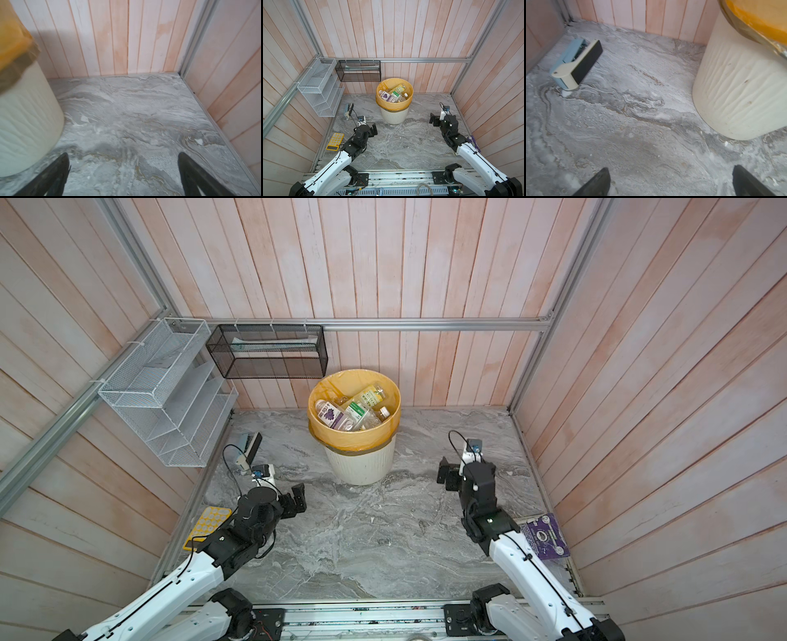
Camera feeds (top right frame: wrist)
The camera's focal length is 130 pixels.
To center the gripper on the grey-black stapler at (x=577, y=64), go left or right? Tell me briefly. From what I can see, left.
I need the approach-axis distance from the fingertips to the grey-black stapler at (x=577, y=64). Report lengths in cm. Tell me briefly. It's 23.3 centimeters.
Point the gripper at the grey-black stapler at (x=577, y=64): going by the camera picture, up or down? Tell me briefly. Move the hand up.
